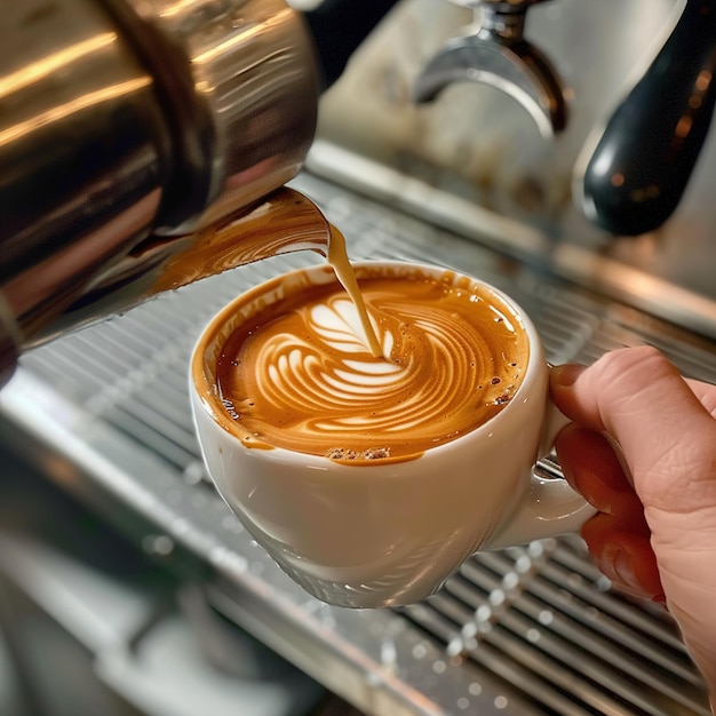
1. Is the white ceramic cup at [389, 499] at a shallower depth than point [20, 247]?
no
2. Is point [85, 272] at a shallower depth than point [639, 583]?
yes
3. Is point [198, 137] at a shallower depth than the cup handle at [543, 499]?
yes
4. What is the Euclidean distance between the cup handle at [543, 499] and point [639, 583]? In inches, please.
2.0
5. Kindly provide the distance between the white ceramic cup at [389, 499] and point [20, 247]. In inches, please.
4.4
6. How far from point [85, 272] is point [198, 137]? In inches, please.
1.5
